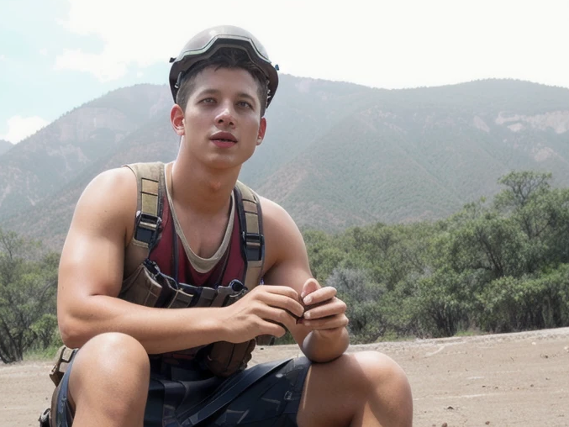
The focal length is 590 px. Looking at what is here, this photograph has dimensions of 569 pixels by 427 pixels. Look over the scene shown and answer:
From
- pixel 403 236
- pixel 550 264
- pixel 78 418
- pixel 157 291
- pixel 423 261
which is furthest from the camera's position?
pixel 403 236

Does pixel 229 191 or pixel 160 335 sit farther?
pixel 229 191

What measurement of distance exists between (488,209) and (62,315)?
29.2m

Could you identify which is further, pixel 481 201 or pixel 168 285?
pixel 481 201

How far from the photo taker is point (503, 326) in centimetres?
2808

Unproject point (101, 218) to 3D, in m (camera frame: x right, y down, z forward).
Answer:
(-0.56, 0.02, 1.77)

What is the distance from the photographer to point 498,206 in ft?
101

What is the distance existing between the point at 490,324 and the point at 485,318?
65.8 inches

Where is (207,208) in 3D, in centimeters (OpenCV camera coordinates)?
(-28, -2, 208)

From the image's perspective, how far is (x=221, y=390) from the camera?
1.95 m

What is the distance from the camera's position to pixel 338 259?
36.5 metres

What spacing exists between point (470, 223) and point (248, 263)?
27.3m

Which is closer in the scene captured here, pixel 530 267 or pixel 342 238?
pixel 530 267

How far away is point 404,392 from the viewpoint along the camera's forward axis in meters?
1.77

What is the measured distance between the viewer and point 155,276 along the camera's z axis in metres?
1.84

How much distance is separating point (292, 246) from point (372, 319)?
26375 mm

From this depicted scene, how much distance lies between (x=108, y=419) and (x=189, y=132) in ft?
3.17

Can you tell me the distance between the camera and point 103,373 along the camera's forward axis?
56.6 inches

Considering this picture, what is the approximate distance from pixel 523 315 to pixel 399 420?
90.2ft

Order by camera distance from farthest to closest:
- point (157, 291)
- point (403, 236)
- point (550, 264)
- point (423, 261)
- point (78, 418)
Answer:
1. point (403, 236)
2. point (423, 261)
3. point (550, 264)
4. point (157, 291)
5. point (78, 418)

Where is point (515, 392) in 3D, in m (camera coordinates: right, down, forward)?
(2.66, 2.08, 7.11)

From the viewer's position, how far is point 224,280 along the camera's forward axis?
2031mm

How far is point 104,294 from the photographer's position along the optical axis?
1.68 metres
